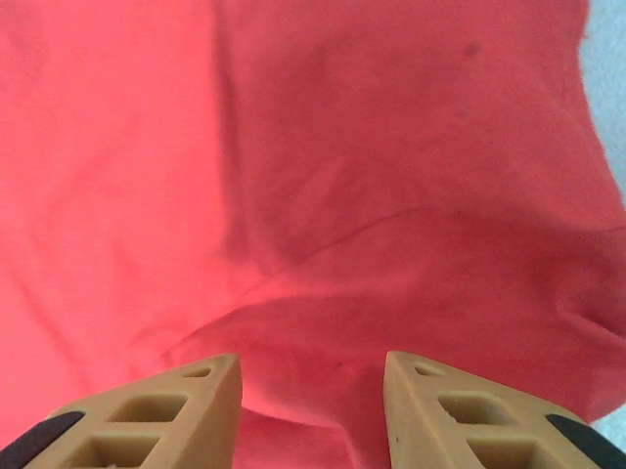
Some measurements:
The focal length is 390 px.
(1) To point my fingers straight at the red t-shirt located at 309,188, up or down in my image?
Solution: up
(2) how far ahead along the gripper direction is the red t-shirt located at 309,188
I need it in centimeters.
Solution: 3.4 cm
